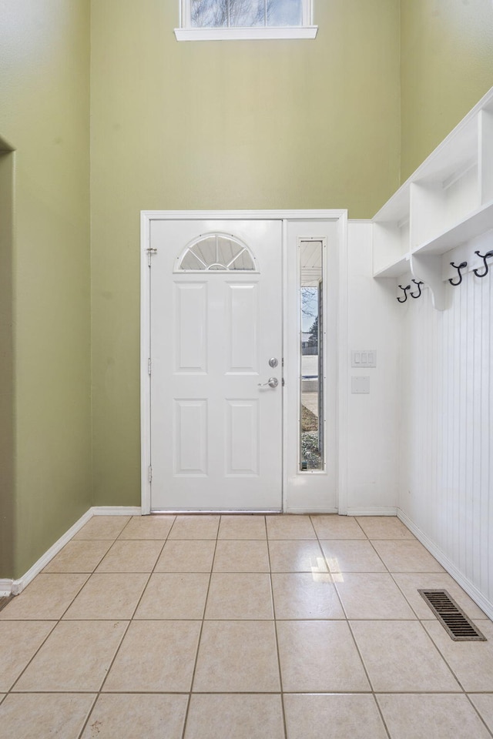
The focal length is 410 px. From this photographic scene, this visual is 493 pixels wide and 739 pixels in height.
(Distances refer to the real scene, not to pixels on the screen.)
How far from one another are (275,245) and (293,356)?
2.52 ft

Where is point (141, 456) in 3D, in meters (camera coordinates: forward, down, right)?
(2.87, 0.61, -0.73)

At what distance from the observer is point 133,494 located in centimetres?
287

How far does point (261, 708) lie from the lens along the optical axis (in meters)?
1.30

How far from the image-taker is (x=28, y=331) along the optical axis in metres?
2.06

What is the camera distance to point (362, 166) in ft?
9.21

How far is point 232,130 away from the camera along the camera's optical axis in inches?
110

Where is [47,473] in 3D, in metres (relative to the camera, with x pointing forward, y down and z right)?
(2.26, 0.57, -1.10)

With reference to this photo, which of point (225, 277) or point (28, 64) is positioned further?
point (225, 277)

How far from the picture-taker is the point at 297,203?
9.25 ft

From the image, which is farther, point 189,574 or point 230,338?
point 230,338

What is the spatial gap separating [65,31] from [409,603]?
3.61 meters

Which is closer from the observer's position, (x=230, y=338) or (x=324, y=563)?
(x=324, y=563)

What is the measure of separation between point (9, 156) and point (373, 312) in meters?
2.27

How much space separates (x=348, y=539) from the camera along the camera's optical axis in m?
2.47

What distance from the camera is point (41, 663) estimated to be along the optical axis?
4.88 feet

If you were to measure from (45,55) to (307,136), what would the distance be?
1619 mm

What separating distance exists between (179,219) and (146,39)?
1.24 meters

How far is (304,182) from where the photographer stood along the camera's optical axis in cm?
281

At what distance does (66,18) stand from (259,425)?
9.16 feet

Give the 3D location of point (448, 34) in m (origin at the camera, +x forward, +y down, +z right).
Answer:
(2.14, -1.75, 1.06)
